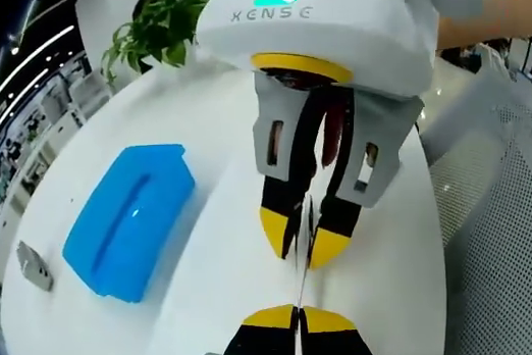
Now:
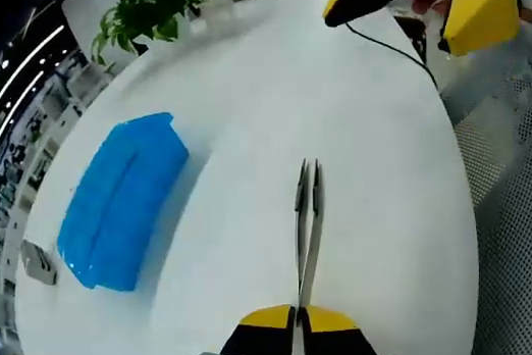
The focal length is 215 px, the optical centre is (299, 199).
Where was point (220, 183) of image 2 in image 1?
[225, 211]
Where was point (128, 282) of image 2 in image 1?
[137, 293]
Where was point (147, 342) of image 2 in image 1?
[150, 349]
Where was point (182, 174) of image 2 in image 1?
[190, 201]
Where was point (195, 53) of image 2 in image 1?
[199, 82]
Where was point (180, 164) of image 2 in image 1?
[188, 192]
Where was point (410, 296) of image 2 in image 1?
[387, 310]
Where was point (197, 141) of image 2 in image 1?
[203, 171]
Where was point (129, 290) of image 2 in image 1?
[137, 301]
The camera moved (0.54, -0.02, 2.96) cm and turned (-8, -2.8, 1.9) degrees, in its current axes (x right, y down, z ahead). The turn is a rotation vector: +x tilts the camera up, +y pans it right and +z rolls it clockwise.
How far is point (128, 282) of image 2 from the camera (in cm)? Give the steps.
In image 1: (137, 293)
Lens distortion: too large to triangulate
Estimated depth ≈ 12.9 cm
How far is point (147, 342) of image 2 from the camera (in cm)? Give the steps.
In image 1: (150, 349)
Lens distortion: too large to triangulate
Estimated depth ≈ 11.3 cm
